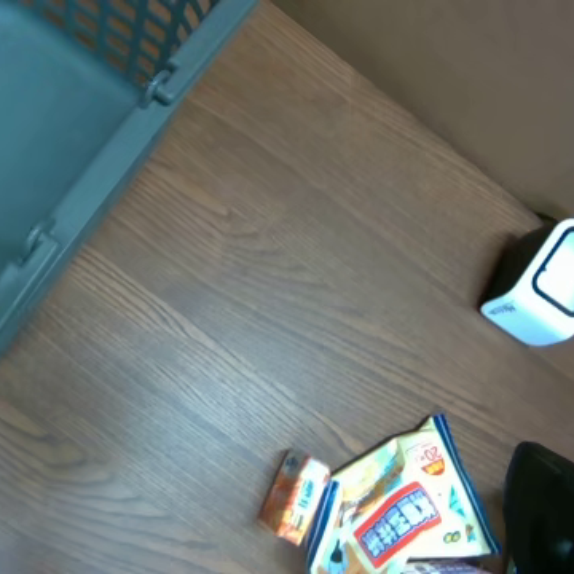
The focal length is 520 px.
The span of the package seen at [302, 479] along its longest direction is 72 mm.
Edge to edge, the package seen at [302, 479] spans 45 mm.
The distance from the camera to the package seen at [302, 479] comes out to 469 mm.
